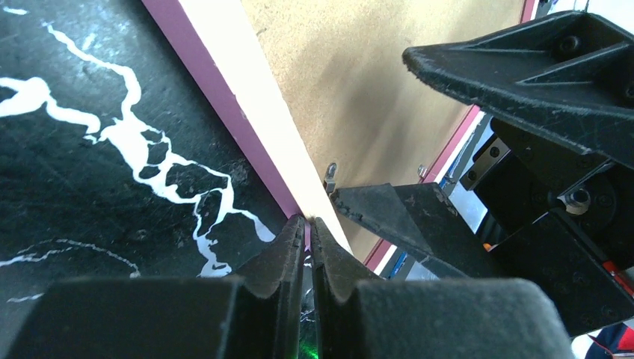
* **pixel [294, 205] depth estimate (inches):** 5.5
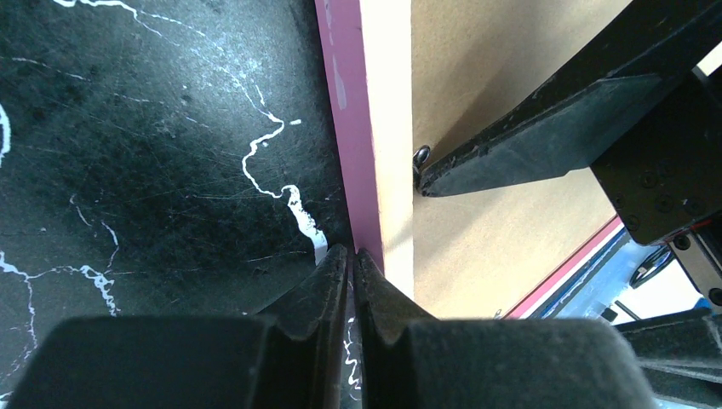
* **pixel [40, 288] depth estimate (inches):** 3.5
